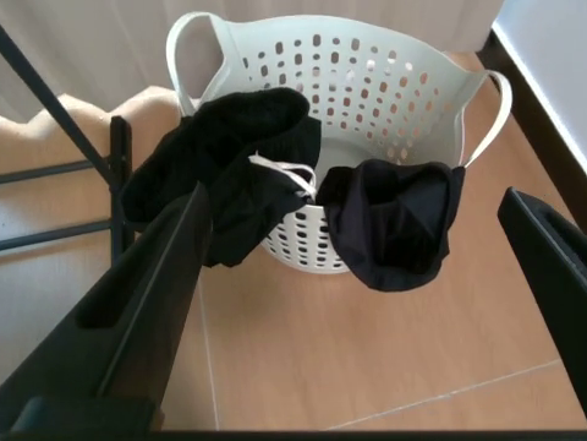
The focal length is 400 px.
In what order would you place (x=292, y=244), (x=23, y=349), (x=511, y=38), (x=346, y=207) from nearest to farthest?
(x=346, y=207), (x=292, y=244), (x=23, y=349), (x=511, y=38)

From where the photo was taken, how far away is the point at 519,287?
0.780m

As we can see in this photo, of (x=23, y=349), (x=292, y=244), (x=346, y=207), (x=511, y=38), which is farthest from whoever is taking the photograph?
(x=511, y=38)

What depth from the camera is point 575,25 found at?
2.521 feet

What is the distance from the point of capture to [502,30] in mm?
982

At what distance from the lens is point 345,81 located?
0.774m

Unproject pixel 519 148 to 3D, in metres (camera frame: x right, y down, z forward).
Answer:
(0.569, -0.181, 0.956)

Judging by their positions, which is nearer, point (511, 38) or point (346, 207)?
point (346, 207)

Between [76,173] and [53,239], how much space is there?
0.166 meters

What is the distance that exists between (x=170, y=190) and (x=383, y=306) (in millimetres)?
473

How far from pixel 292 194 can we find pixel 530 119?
2.538ft

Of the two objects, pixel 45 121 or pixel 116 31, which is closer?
pixel 116 31

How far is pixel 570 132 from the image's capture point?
0.840 metres

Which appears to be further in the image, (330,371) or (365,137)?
(365,137)

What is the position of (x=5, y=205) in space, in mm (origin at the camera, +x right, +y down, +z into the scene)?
(-610, -33, 896)

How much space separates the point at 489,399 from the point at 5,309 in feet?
2.982

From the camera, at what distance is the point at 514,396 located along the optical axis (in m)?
0.682

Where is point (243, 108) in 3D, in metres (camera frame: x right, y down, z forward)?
(-0.062, -0.144, 0.520)

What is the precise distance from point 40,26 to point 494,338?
1.043 m

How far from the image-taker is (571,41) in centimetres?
78.6

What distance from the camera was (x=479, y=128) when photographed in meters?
0.982

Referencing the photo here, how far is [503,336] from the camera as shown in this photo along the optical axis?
0.734 metres

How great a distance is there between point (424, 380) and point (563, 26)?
2.583 feet
